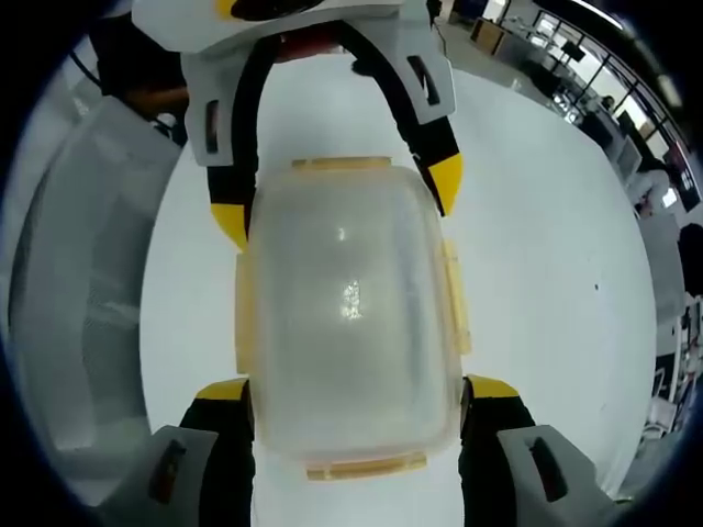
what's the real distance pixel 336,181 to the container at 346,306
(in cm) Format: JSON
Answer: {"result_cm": 8.9}
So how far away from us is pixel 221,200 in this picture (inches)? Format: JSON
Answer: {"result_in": 4.5}
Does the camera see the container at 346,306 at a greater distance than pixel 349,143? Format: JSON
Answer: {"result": false}
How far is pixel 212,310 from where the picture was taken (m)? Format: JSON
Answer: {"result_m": 0.169}
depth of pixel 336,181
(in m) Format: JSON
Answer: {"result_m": 0.160}
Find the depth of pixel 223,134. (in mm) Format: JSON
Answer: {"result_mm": 85}
